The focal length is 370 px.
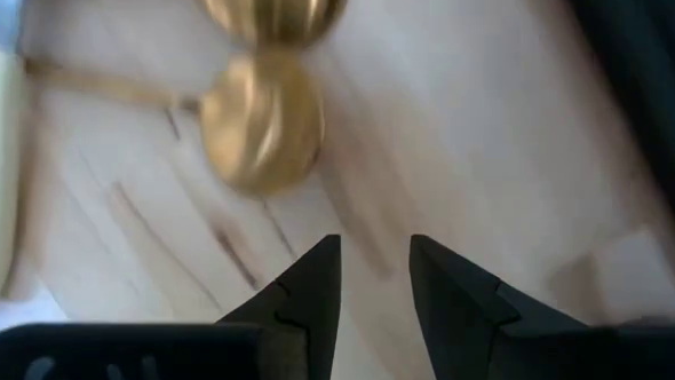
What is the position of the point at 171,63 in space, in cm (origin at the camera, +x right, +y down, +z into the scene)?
(-6.2, -4.7, 13.8)

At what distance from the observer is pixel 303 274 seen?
79mm

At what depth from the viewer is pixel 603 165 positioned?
123mm

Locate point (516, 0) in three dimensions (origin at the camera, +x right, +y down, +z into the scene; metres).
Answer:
(0.059, -0.062, 0.120)

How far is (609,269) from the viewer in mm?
128

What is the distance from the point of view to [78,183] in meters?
0.149

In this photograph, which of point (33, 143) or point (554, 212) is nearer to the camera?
point (554, 212)

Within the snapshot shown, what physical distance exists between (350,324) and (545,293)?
7.2cm

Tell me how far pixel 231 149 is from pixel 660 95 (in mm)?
133

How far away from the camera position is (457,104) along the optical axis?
127mm

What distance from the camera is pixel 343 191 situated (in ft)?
0.447

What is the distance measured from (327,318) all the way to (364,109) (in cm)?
7.8

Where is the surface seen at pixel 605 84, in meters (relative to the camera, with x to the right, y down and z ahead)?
(0.089, -0.035, 0.120)

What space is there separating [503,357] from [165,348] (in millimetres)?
47

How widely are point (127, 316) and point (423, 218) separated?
12.7cm

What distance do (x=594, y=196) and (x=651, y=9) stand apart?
58 mm

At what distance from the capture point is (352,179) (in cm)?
13.5

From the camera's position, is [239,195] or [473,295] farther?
[239,195]

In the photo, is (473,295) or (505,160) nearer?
(473,295)

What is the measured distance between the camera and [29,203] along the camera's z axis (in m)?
0.153

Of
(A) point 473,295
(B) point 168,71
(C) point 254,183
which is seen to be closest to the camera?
(A) point 473,295

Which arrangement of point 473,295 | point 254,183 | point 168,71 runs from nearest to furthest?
point 473,295, point 254,183, point 168,71

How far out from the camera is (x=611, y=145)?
0.401ft
